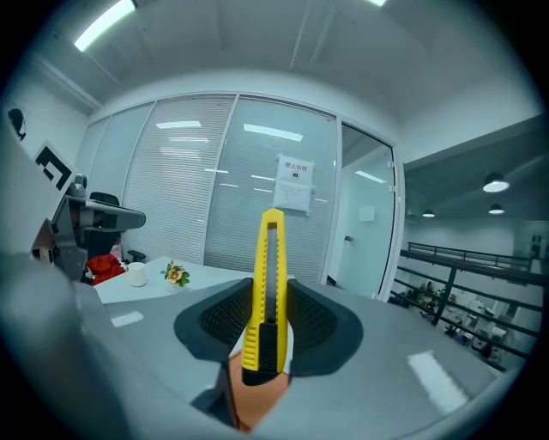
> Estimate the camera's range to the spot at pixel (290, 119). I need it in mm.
Approximately 1054 mm.
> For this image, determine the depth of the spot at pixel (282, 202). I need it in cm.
Approximately 103.9 cm.
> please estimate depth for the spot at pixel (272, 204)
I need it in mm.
Approximately 1040 mm.
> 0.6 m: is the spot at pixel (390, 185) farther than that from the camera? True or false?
True.
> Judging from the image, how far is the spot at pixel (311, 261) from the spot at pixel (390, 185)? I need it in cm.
Approximately 135.7 cm.
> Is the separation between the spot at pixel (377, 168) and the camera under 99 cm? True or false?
False.
